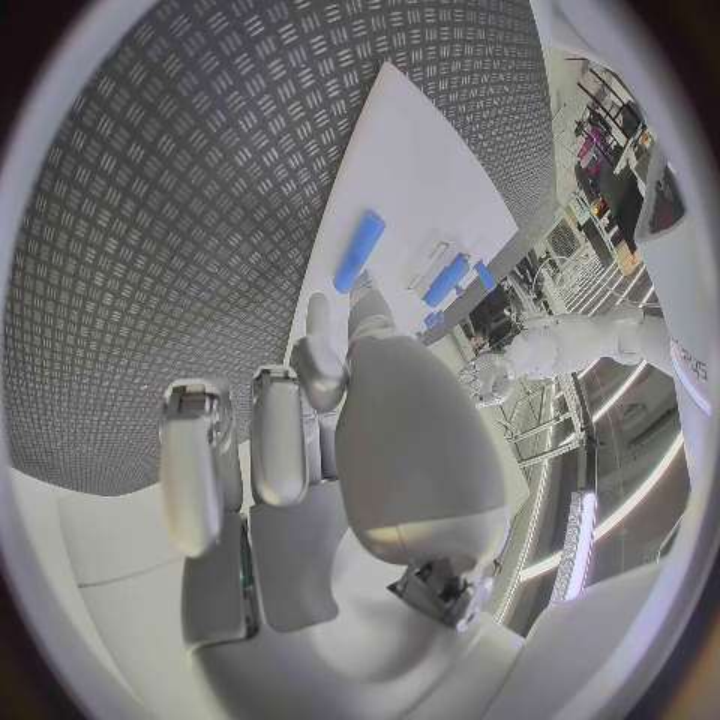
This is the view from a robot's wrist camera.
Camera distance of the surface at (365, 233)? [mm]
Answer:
114 mm, roughly.
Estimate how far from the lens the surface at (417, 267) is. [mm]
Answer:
About 194 mm from the camera.
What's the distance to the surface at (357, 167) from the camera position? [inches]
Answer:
Estimated at 3.5 in.
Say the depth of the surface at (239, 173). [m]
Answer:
The depth is 0.065 m.
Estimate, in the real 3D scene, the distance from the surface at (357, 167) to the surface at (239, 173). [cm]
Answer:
Roughly 6.0 cm.
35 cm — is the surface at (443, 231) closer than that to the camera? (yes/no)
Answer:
Yes
